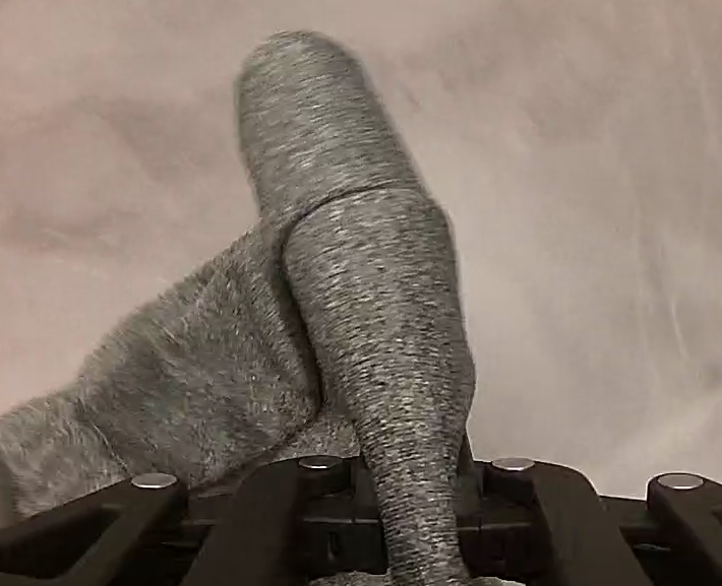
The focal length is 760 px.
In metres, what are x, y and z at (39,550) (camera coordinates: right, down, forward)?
(-0.041, 0.033, 0.086)

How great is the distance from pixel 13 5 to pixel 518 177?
30.4cm

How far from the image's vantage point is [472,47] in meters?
0.366

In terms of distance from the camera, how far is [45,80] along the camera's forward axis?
1.154 ft

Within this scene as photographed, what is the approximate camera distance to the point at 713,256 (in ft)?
0.971

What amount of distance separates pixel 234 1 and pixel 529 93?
166mm

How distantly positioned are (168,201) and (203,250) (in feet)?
0.102

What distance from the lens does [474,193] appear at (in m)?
0.313

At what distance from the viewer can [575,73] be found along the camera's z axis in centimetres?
35.7

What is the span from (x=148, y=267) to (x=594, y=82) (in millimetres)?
228

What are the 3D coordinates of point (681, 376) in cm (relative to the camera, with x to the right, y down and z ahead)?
(11.9, 3.2, 26.5)

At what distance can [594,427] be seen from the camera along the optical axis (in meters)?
0.255

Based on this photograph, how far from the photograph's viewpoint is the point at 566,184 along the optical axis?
12.44 inches

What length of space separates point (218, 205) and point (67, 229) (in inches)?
2.57

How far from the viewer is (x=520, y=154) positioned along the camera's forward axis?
12.80 inches

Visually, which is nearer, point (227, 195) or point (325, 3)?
point (227, 195)

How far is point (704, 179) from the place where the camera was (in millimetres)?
320

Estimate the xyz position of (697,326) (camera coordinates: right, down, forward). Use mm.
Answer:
(131, 14, 277)

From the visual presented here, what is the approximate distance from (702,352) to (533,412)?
0.074 m
